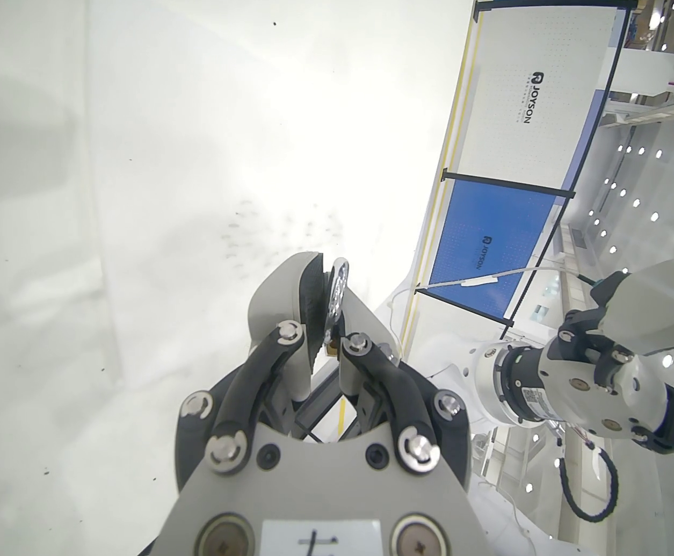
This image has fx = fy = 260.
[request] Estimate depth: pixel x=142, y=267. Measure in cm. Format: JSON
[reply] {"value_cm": 13.6}
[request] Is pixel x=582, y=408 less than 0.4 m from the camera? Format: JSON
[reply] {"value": true}
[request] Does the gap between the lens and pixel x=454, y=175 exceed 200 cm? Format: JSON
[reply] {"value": true}
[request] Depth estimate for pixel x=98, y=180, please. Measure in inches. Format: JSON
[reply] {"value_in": 4.2}
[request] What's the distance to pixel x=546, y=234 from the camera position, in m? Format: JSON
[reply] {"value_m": 2.398}
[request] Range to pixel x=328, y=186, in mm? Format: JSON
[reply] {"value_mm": 241}
